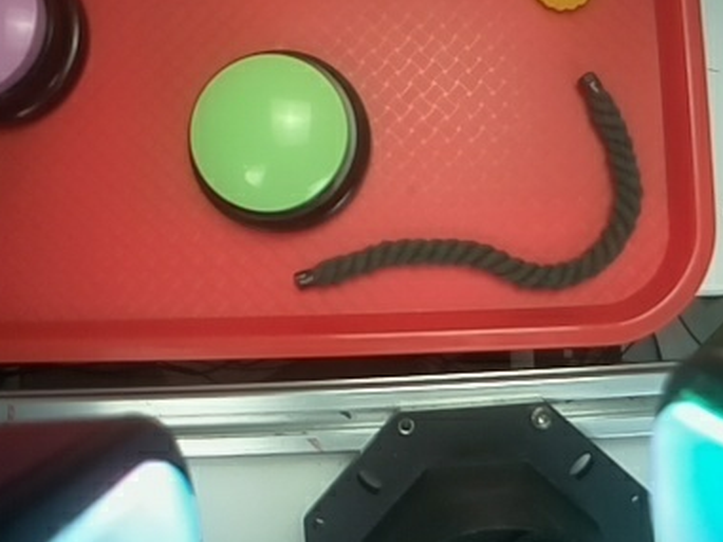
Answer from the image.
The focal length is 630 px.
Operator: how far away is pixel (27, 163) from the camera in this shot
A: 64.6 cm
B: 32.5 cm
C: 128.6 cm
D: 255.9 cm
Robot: B
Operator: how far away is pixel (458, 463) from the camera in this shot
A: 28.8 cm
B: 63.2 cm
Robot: A
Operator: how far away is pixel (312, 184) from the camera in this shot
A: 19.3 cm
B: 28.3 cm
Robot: B
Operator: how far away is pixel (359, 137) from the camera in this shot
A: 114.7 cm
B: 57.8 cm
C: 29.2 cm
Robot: C
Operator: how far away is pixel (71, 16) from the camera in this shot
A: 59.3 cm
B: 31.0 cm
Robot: B
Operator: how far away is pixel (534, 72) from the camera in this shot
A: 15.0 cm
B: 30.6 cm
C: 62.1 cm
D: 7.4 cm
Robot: B
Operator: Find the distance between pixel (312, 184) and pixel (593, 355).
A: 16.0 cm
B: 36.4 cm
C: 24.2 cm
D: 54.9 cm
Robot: A
